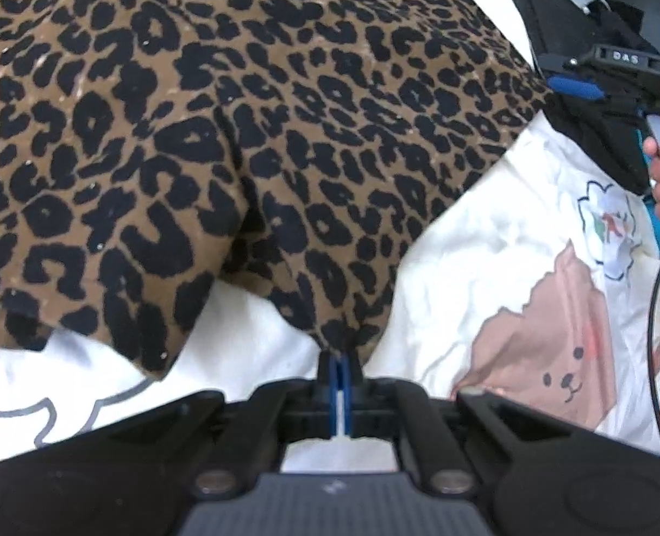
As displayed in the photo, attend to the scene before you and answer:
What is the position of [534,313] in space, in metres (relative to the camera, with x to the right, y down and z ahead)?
(0.144, 0.032, 0.257)

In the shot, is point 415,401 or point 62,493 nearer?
point 62,493

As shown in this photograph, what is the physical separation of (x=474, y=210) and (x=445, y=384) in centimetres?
11.8

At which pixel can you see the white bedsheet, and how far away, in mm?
(447, 254), 249 mm

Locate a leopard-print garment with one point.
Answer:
[175,102]

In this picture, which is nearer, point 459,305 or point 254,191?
point 254,191

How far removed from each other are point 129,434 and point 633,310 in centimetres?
40.4

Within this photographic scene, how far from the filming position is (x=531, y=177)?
29.0cm

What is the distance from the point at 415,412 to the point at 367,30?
257mm

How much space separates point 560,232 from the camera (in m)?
0.286

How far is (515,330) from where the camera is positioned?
250mm

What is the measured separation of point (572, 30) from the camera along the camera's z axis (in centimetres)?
38.3

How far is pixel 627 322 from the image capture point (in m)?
0.296

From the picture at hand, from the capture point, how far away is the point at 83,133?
0.170 meters

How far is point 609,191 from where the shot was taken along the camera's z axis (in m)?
0.333

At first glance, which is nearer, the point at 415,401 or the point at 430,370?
the point at 415,401

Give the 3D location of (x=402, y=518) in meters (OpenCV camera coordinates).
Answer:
(0.010, 0.036, 0.049)

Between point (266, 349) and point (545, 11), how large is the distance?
490mm

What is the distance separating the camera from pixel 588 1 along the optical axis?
37.7 centimetres
